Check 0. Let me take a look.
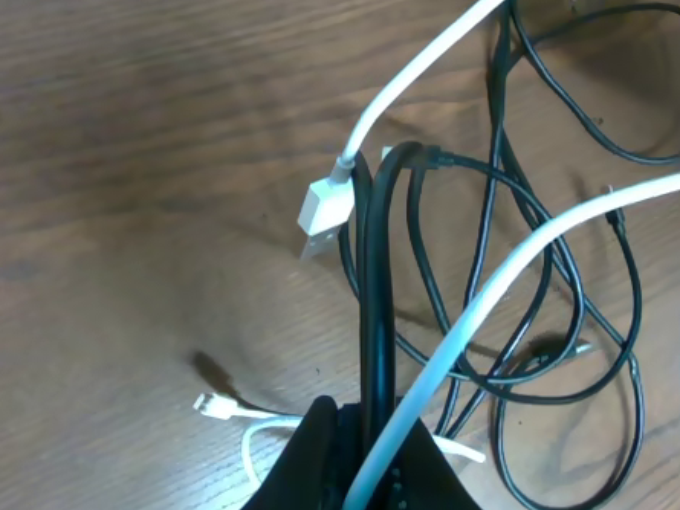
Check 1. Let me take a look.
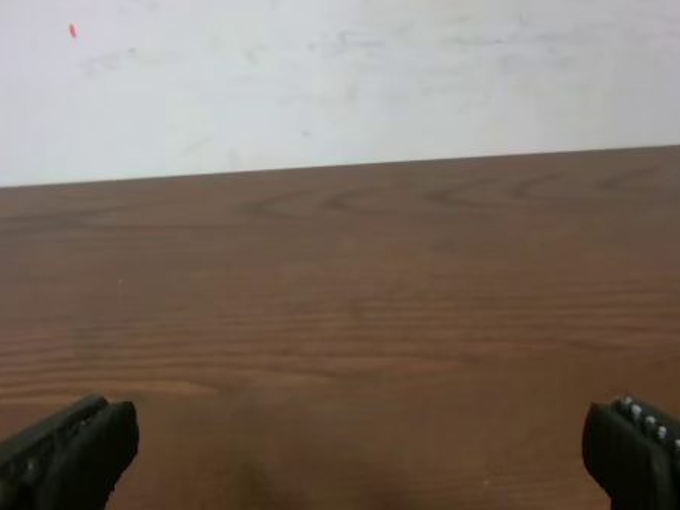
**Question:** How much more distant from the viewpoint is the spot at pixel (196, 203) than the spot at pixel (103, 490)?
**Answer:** Around 0.457 m

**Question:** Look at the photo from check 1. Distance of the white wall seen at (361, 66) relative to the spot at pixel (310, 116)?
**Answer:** Around 0.081 m

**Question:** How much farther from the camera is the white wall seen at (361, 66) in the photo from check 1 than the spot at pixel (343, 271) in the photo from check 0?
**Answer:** 0.277 m

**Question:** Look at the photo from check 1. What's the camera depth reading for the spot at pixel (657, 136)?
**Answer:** Around 0.630 m

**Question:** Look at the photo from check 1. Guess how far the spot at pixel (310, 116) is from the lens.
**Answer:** Around 0.583 m

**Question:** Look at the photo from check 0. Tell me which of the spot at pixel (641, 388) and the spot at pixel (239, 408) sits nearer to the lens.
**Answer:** The spot at pixel (239, 408)

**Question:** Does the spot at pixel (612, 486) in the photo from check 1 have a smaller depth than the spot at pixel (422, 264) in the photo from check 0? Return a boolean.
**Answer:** True

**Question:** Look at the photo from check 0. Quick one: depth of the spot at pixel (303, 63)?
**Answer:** Around 0.294 m

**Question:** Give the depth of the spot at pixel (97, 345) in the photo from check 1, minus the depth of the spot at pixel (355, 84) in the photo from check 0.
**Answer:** 0.063 m

